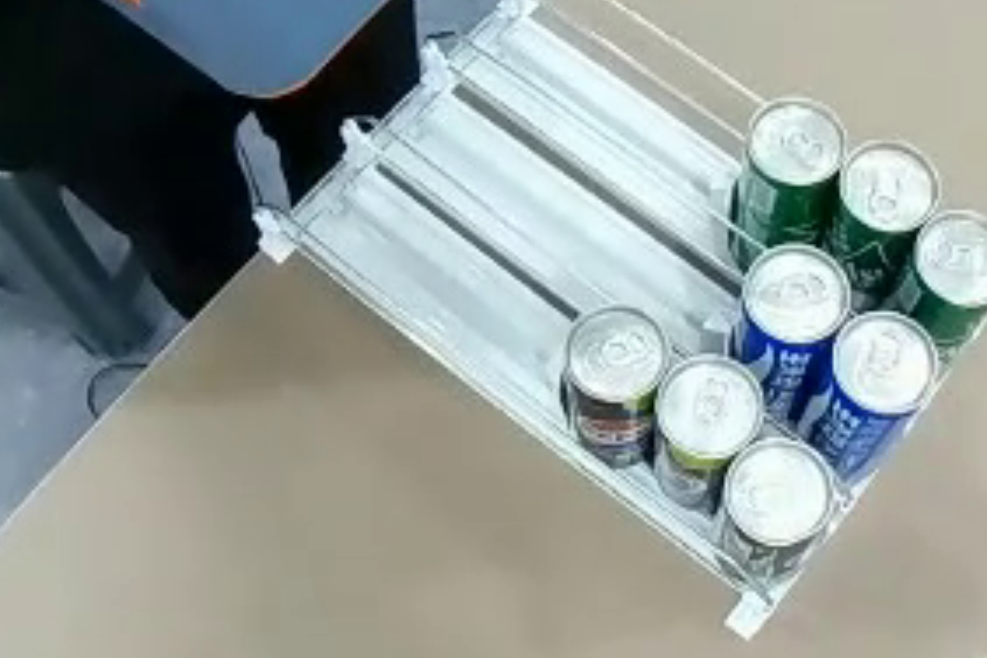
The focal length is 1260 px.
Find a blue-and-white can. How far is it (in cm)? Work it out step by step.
Pixel: (876, 386)
Edges: (829, 363), (908, 422)
Span in the image = sqrt((908 - 829)**2 + (422 - 363)**2) = 99 px
True span ~ 4.7 cm
Depth = focal length * true span / span in the image = 1260 * 4.7 / 99 = 59.8 cm
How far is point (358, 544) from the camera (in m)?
0.70
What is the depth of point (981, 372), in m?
0.74
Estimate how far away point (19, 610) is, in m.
0.68
